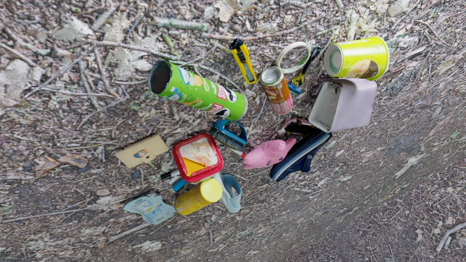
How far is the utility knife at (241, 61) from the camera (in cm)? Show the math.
Edges: (234, 39), (255, 83)
True span across the line of sight ≈ 10.8 cm
Span in the image = √((255 − 234)² + (83 − 39)²) = 49 px
Focal length ≈ 330 px
Distance from the camera = focal length × true span ÷ span in the image = 330 × 10.8 ÷ 49 = 72.7 cm
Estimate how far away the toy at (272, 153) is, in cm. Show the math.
Edges: (242, 160), (294, 143)
True span across the line of sight ≈ 17.2 cm
Span in the image = √((294 − 242)² + (160 − 143)²) = 55 px
Distance from the camera = focal length × true span ÷ span in the image = 330 × 17.2 ÷ 55 = 103.2 cm
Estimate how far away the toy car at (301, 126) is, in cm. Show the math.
Edges: (284, 124), (314, 130)
True span across the line of sight ≈ 9.3 cm
Span in the image = √((314 − 284)² + (130 − 124)²) = 31 px
Distance from the camera = focal length × true span ÷ span in the image = 330 × 9.3 ÷ 31 = 99.0 cm
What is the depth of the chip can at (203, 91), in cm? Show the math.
Edges: (150, 72), (245, 114)
True span across the line of sight ≈ 22.5 cm
Span in the image = √((245 − 150)² + (114 − 72)²) = 104 px
Distance from the camera = focal length × true span ÷ span in the image = 330 × 22.5 ÷ 104 = 71.4 cm
